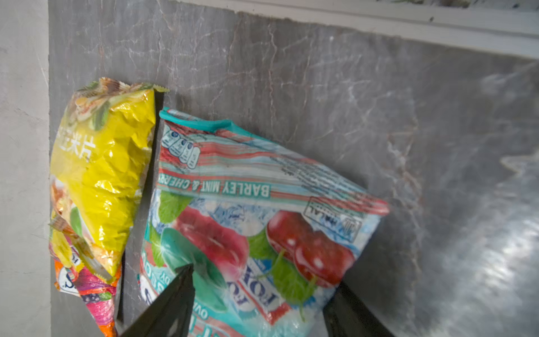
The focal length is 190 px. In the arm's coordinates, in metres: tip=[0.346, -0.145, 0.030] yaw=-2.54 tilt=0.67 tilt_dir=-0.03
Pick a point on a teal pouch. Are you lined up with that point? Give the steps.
Teal pouch: pixel (247, 233)
Going straight down, the gripper lands at: (255, 276)
Offset right in the image ≈ 0.002 m
Offset up in the image ≈ 0.024 m
Image right, in the arm's axes = (cos(yaw), sin(yaw)) = (cos(-2.54), sin(-2.54)) = (-0.824, -0.566)
Image up, in the arm's axes = (-sin(yaw), cos(yaw)) = (0.566, -0.824)
Move = offset right × image right + offset up × image up = 0.002 × (-0.824, -0.566) + 0.024 × (0.566, -0.824) = (0.012, -0.021) m
New position = tip + move = (0.346, -0.145) + (0.012, -0.021) = (0.358, -0.166) m
Distance to move = √(0.012² + (-0.021)²) = 0.024 m
Lined up (within 0.02 m)? 0.024 ≥ 0.02, so no
